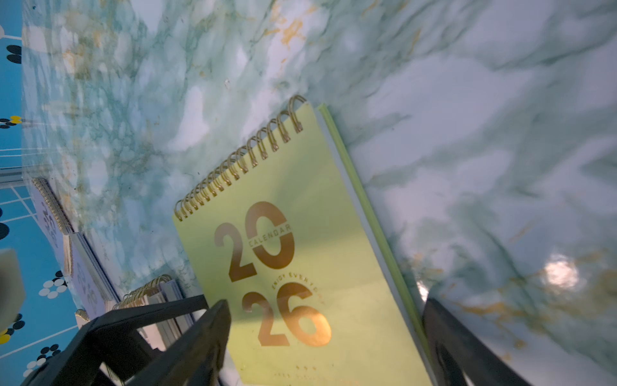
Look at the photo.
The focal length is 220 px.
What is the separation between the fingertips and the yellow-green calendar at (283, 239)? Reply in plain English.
The yellow-green calendar at (283, 239) is located 4.0 centimeters from the end effector's fingertips.
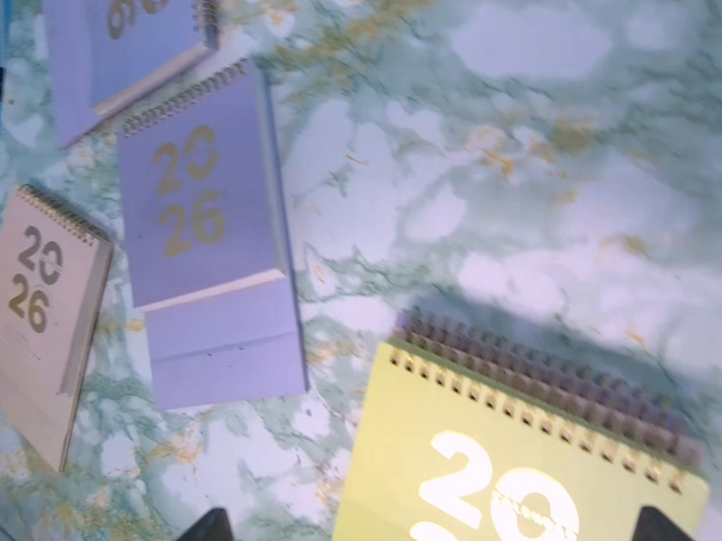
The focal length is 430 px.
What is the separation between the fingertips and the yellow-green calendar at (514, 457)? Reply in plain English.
The yellow-green calendar at (514, 457) is located 10.0 centimeters from the end effector's fingertips.
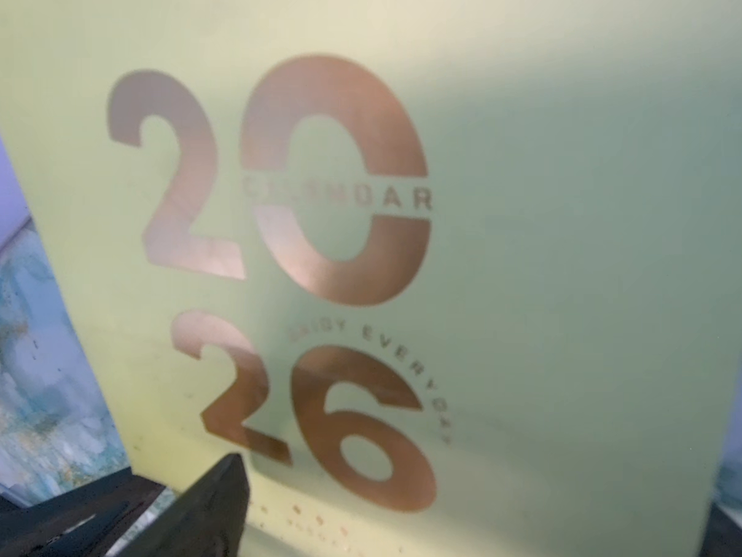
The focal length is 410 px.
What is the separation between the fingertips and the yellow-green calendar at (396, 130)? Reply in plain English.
The yellow-green calendar at (396, 130) is located 7.5 centimeters from the end effector's fingertips.
